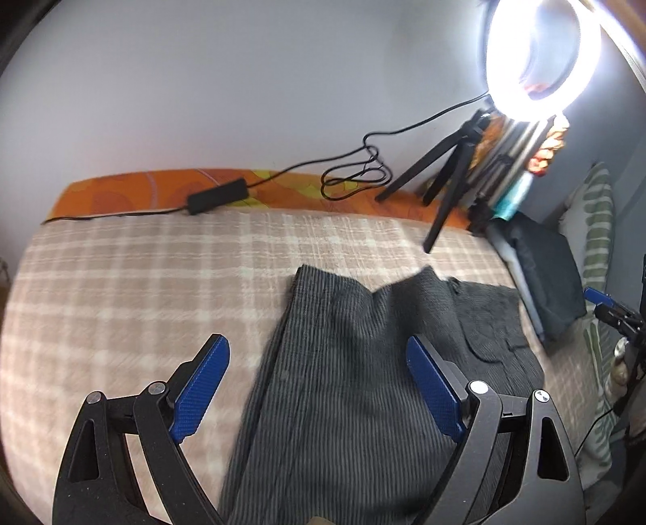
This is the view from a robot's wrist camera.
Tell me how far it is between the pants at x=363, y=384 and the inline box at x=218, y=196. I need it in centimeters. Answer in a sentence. The distance of the pants at x=363, y=384 from the inline box at x=218, y=196 is about 23 centimeters.
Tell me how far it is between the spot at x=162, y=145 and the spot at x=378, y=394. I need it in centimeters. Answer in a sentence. The distance of the spot at x=162, y=145 from the spot at x=378, y=394 is about 35 centimeters.
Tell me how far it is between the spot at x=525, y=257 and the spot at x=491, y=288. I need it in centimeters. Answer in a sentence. The distance of the spot at x=525, y=257 from the spot at x=491, y=288 is about 16 centimeters.
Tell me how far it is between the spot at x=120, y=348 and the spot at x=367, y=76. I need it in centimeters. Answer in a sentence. The distance of the spot at x=120, y=348 from the spot at x=367, y=76 is about 36 centimeters.
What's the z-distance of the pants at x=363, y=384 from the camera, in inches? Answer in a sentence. The camera is separated from the pants at x=363, y=384 by 7 inches.
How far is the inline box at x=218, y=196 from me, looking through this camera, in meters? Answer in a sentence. The depth of the inline box at x=218, y=196 is 0.24 meters.
